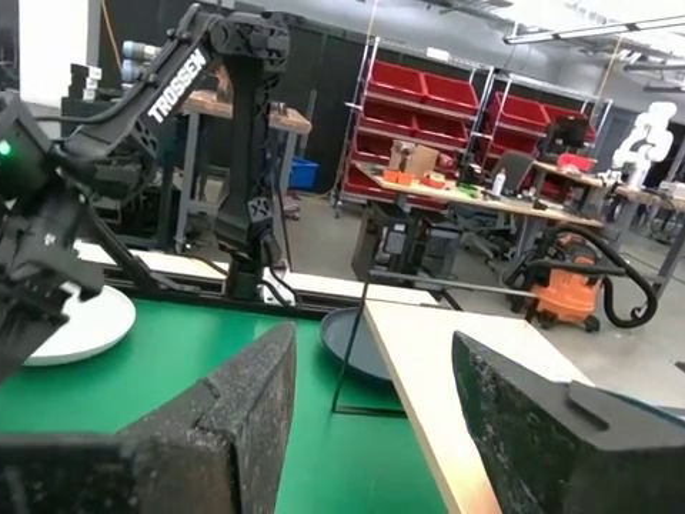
The actual distance between the spot at pixel (620, 369) and the spot at pixel (99, 76) is close to 3.3 metres.
As the crow flies, the spot at pixel (334, 440) to the spot at pixel (368, 170) is 2.8 metres.
The depth of the spot at pixel (368, 170) is 3.2 metres.
The camera is separated from the spot at pixel (413, 437) by 0.5 metres.
